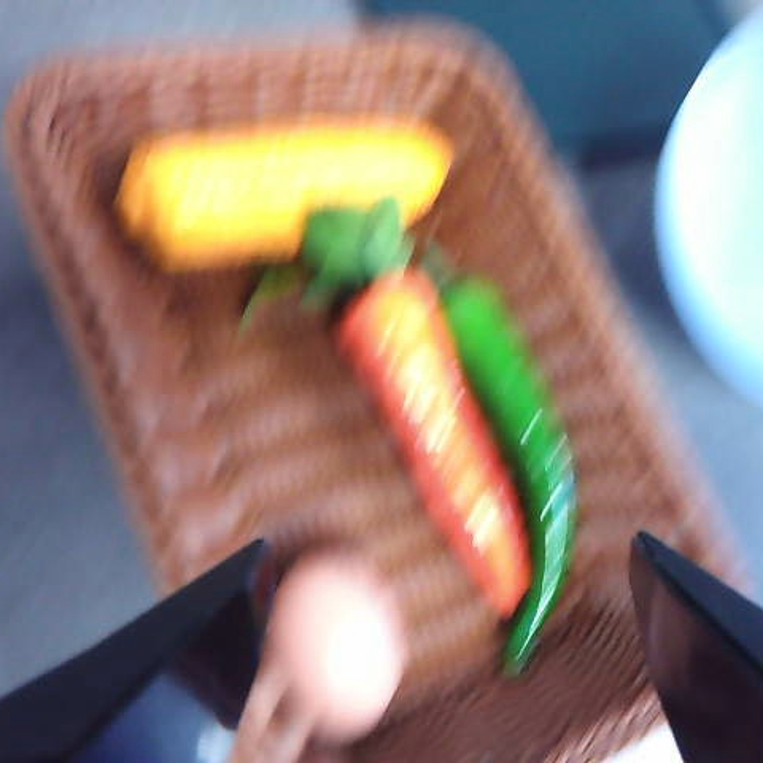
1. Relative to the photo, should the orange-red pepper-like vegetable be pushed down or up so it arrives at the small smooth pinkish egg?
Down.
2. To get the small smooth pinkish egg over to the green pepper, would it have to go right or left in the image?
Right.
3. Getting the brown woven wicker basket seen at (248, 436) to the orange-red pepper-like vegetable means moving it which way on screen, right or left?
Right.
